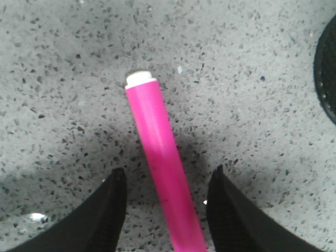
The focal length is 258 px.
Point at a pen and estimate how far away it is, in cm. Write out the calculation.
Location: (160, 168)
Edge pixels: (149, 168), (180, 158)
Size in the image = √((180 − 149)² + (168 − 158)²) = 33 px
Physical size ≈ 1.5 cm
Depth = focal length × physical size ÷ size in the image = 258 × 1.5 ÷ 33 = 11.7 cm
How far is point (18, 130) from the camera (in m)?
0.12
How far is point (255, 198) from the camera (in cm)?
14.0
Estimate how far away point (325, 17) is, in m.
0.15
